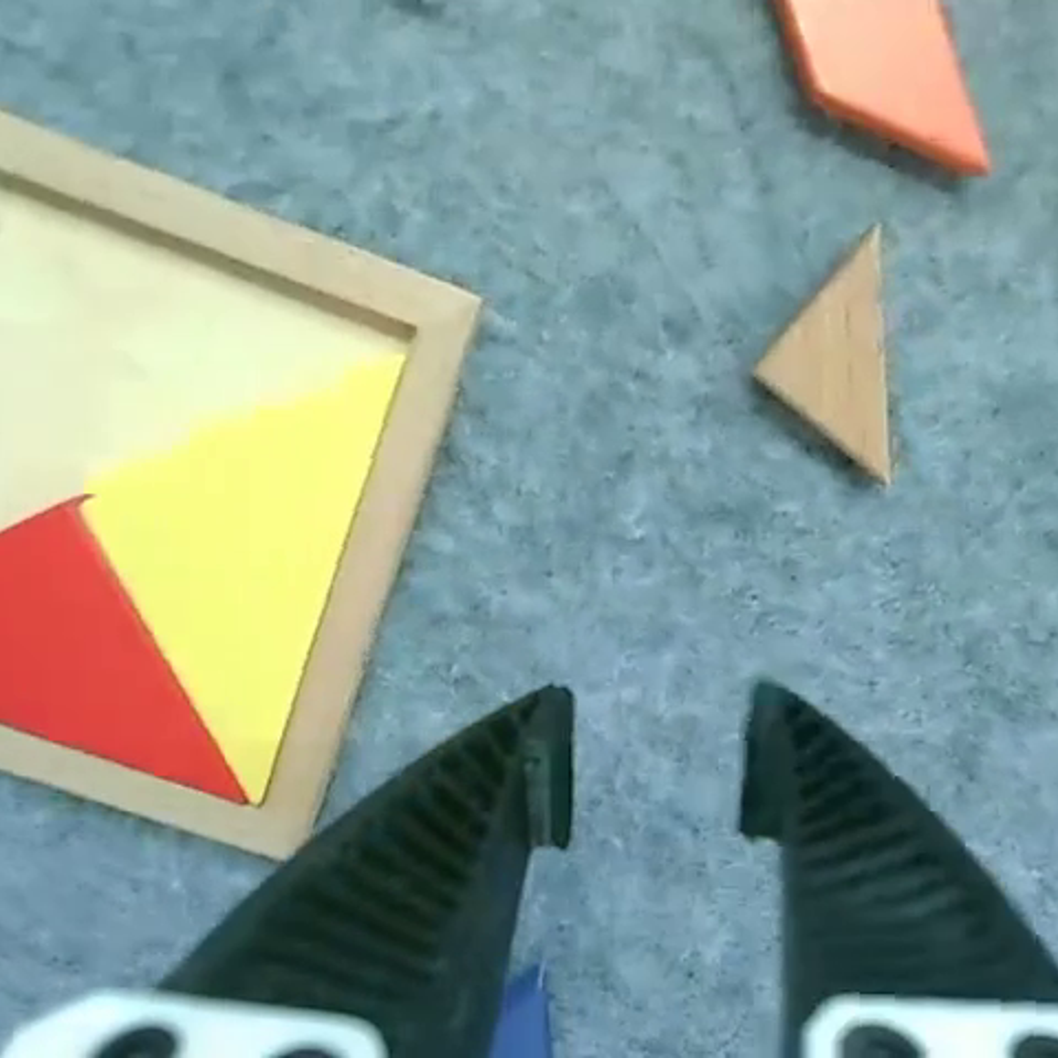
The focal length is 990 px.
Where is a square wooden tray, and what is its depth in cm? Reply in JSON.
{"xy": [373, 532], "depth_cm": 18.8}
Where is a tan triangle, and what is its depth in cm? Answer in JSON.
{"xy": [845, 355], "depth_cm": 18.3}
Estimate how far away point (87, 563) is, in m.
0.189
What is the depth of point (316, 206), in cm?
18.7
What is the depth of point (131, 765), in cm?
19.7
